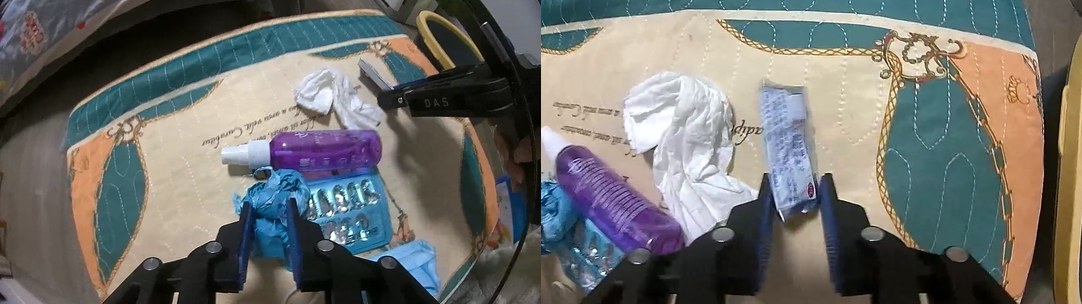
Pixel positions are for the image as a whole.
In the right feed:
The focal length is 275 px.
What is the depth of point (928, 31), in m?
0.13
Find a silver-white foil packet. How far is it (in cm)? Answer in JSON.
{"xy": [785, 129], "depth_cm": 12.5}
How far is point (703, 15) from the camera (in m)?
0.15
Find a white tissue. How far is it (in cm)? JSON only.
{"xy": [684, 124], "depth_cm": 12.2}
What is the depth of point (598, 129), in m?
0.14
